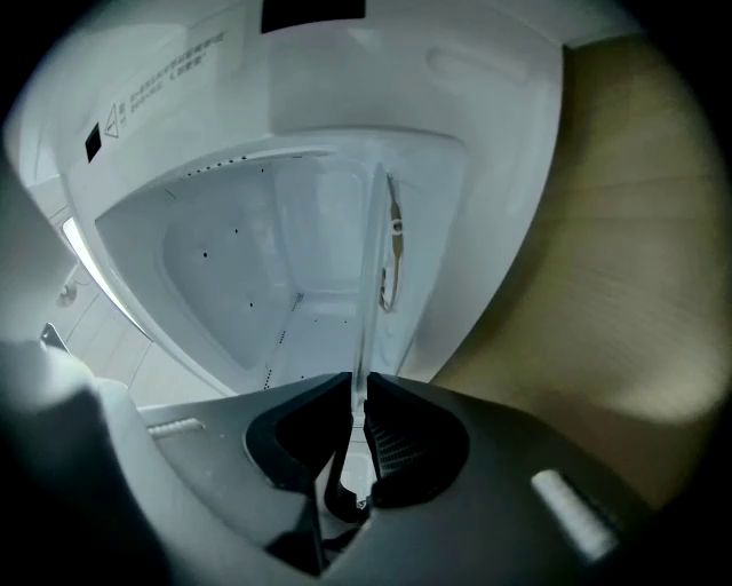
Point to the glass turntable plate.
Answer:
[373,285]

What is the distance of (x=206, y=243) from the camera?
0.150 metres

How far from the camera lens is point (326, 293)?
398mm
